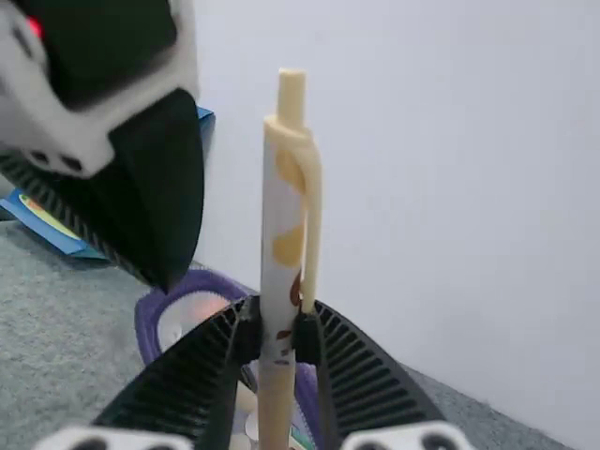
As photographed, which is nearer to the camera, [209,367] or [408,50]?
[209,367]

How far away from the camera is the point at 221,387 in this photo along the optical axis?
0.091 meters

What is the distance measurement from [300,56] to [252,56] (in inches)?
2.80

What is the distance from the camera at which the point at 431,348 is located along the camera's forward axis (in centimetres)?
47.6

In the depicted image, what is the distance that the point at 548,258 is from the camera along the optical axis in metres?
0.405

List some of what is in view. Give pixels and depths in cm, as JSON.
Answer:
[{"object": "cream pen", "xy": [286, 215], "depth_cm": 10.9}]

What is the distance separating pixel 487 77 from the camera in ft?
1.371

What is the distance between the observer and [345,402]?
8.4cm

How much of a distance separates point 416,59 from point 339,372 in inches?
16.84

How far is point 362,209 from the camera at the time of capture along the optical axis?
50.4 centimetres

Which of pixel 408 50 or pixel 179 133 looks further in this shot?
pixel 408 50

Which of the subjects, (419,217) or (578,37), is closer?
(578,37)

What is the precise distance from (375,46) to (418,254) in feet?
0.778

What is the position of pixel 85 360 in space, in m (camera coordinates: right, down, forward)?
(-0.193, 0.117, 0.369)

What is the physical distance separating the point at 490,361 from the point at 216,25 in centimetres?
53.5

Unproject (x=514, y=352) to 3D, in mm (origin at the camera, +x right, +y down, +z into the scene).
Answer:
(208, 129, 429)

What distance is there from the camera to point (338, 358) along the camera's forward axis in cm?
9.8

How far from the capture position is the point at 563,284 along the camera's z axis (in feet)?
1.313
